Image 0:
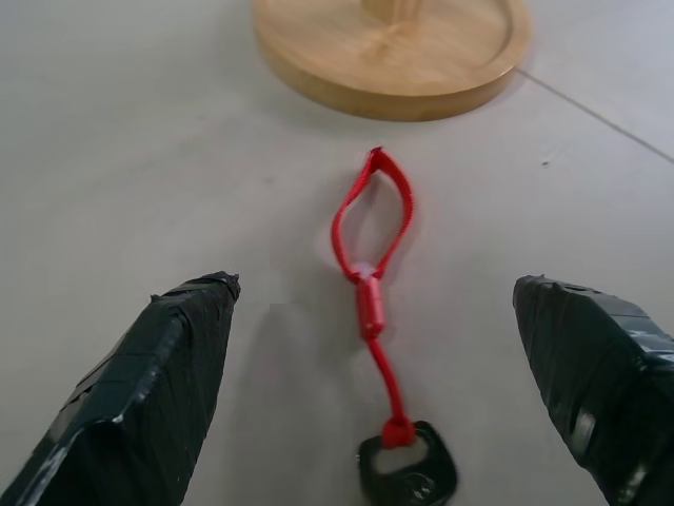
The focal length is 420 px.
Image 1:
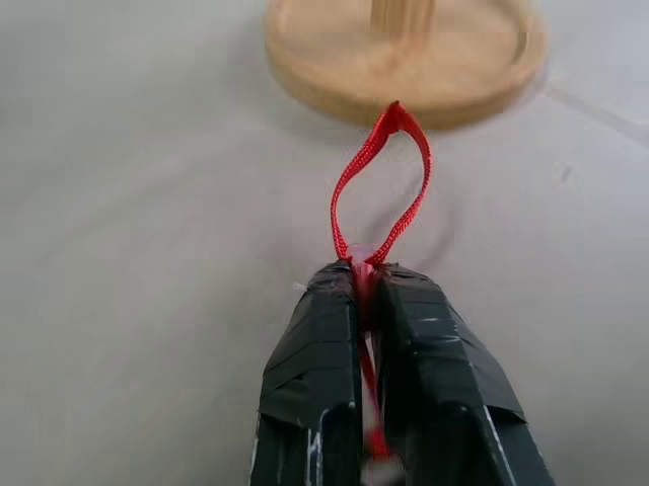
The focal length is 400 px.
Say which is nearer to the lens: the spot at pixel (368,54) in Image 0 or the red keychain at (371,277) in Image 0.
the red keychain at (371,277) in Image 0

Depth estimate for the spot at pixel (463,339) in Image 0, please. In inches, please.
4.6 inches

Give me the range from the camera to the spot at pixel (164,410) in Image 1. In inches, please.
4.0 inches

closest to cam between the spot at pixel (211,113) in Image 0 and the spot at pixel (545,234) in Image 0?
the spot at pixel (545,234) in Image 0

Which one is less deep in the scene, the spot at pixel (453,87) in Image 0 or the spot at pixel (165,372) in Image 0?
the spot at pixel (165,372) in Image 0

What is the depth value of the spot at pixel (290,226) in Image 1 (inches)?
5.2 inches

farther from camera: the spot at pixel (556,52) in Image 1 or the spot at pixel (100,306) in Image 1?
the spot at pixel (556,52) in Image 1

